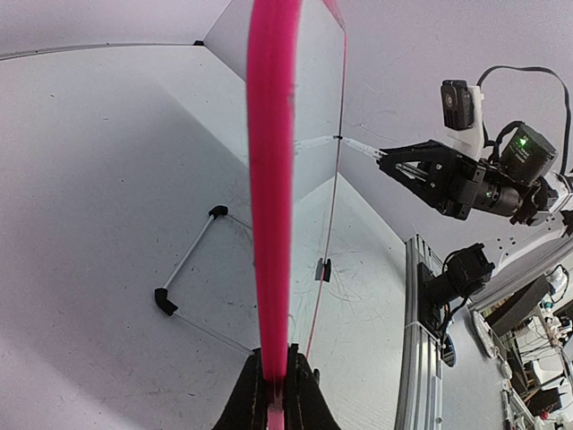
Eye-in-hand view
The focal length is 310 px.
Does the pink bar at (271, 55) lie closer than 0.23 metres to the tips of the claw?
yes

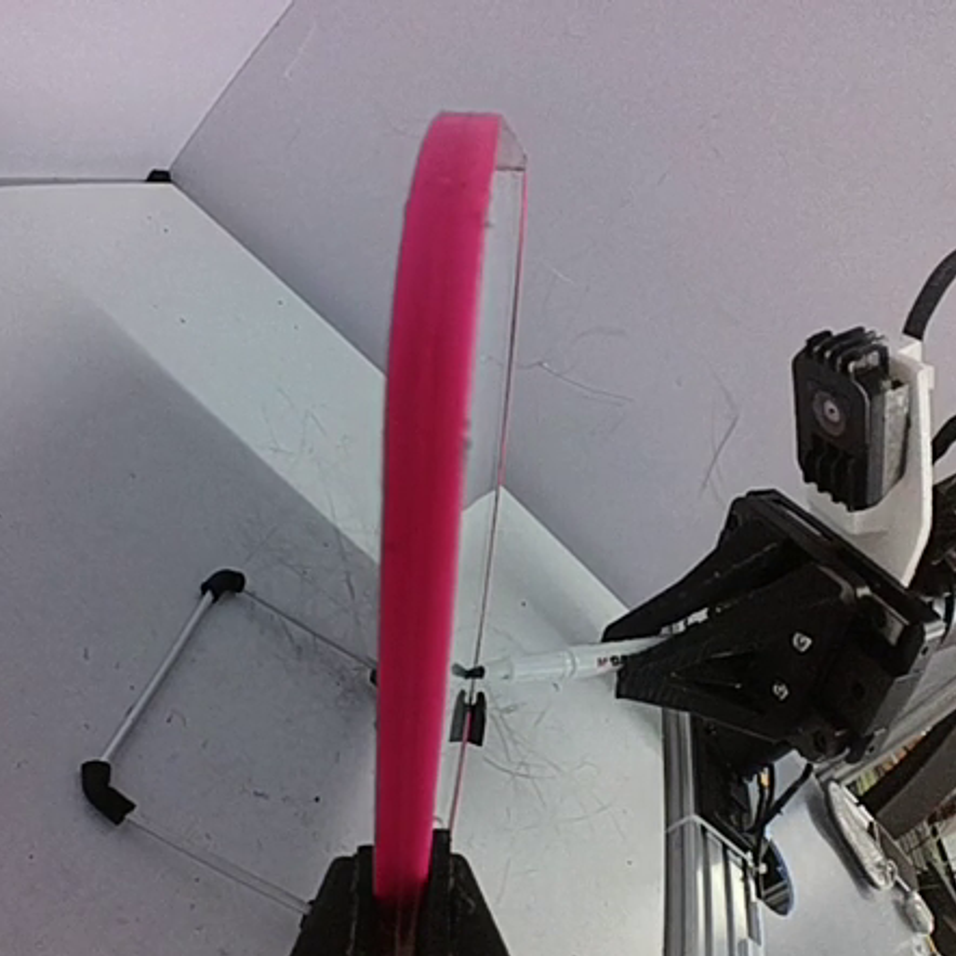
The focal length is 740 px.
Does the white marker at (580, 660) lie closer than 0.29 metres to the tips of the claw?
yes

